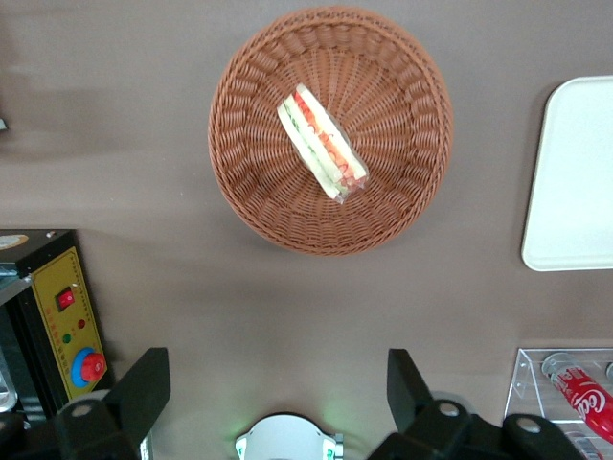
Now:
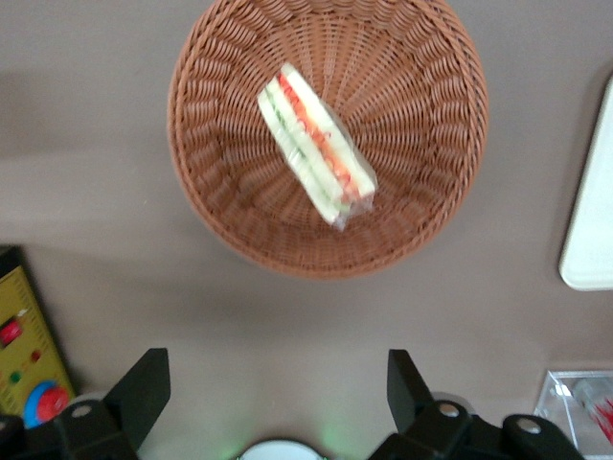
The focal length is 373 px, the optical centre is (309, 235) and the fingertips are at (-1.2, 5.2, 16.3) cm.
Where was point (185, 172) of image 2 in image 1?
[219, 166]
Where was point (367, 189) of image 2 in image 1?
[360, 174]
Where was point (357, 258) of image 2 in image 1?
[354, 239]
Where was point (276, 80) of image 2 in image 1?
[292, 97]
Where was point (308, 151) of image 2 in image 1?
[316, 148]
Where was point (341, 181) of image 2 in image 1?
[341, 168]
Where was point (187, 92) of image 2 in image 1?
[225, 104]
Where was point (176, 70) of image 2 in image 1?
[218, 87]
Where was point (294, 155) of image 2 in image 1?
[305, 151]
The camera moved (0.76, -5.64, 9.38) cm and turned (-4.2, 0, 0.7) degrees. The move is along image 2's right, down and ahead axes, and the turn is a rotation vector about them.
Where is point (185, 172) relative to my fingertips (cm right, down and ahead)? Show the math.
In image 1: (219, 166)
Lens distortion: small
With the camera's turn undone = (219, 166) rotated by (4.2, 0, -0.7) degrees = (217, 138)
Disparity in y = 138 - 172 = -34 px
Pixels from centre = 138 - 235 = -97 px
Depth = (focal length · move down - pixels from centre · move ahead) / disparity = (373 · (-5.64) - (-97) · 9.38) / (-34) = (-2103.72 - (-909.86)) / (-34) = -1193.86 / (-34) = 35.1 cm
Right of the camera = (x - centre x) · depth / focal length = (185 - 309) · 35.1 / 373 = -11.7 cm
Down from the camera = (y - centre y) · depth / focal length = (172 - 235) · 35.1 / 373 = -5.9 cm
Offset = (right, down, depth) - fingertips = (-11.7, -5.9, 35.1) - (-1.2, 5.2, 16.3) = (-10.5, -11.1, 18.8) cm
Between the fingers? no
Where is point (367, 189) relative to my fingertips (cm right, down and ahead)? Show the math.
In image 1: (360, 174)
Lens distortion: small
With the camera's turn undone = (360, 174) rotated by (4.2, 0, -0.7) degrees = (360, 145)
Disparity in y = 145 - 189 = -44 px
Pixels from centre = 145 - 235 = -90 px
Depth = (focal length · move down - pixels from centre · move ahead) / disparity = (373 · (-5.64) - (-90) · 9.38) / (-44) = (-2103.72 - (-844.2)) / (-44) = -1259.52 / (-44) = 28.6 cm
Right of the camera = (x - centre x) · depth / focal length = (367 - 309) · 28.6 / 373 = 4.4 cm
Down from the camera = (y - centre y) · depth / focal length = (189 - 235) · 28.6 / 373 = -3.5 cm
Offset = (right, down, depth) - fingertips = (4.4, -3.5, 28.6) - (-1.2, 5.2, 16.3) = (5.6, -8.7, 12.3) cm
Between the fingers? no
